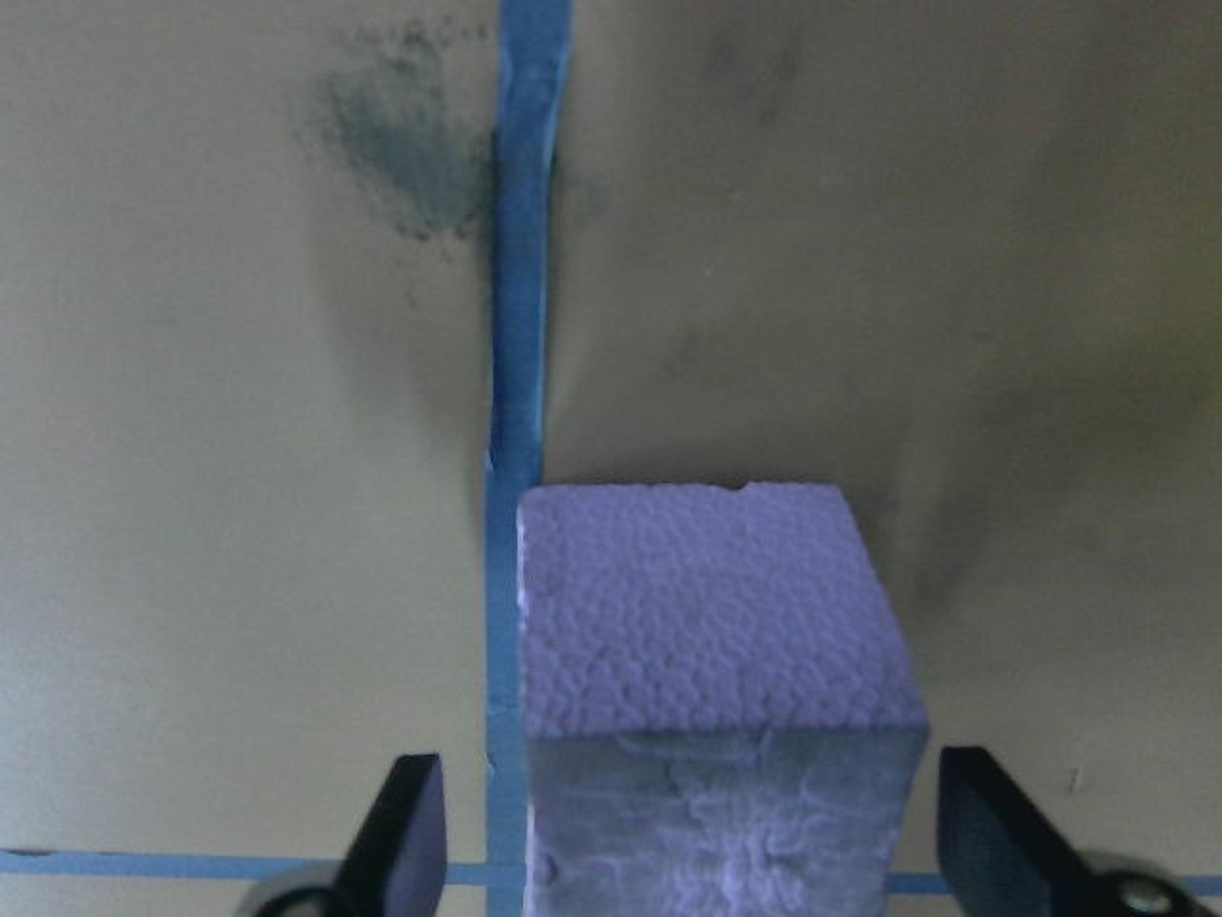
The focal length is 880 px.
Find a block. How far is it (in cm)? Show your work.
Pixel: (722, 715)
Opposite edges: (521, 703), (918, 699)
Span in the image = √((918 − 521)² + (703 − 699)²) = 397 px
Actual span ≈ 5.4 cm
Depth = focal length × actual span ÷ span in the image = 880 × 5.4 ÷ 397 = 12.0 cm
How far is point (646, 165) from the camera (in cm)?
13.4
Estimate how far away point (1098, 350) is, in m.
0.153
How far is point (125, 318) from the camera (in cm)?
14.5
